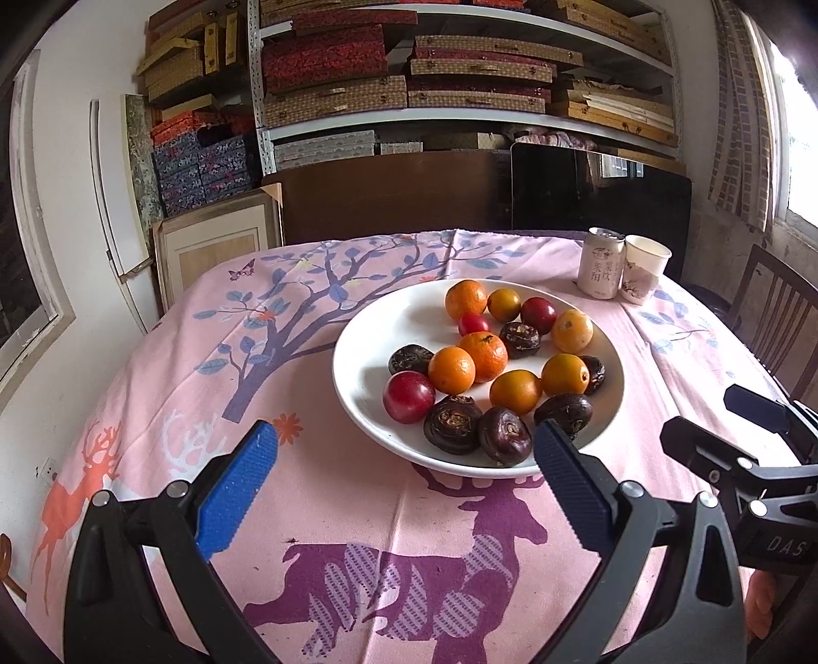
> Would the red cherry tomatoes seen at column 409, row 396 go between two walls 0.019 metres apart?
no
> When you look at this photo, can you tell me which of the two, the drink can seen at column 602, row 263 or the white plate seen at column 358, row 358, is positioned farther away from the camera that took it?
the drink can
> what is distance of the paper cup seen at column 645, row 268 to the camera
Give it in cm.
32.2 centimetres
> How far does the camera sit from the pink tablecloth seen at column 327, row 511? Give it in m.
0.182 metres
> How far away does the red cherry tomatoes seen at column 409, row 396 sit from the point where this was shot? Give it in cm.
21.3 centimetres
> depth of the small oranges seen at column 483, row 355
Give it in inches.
9.6 inches
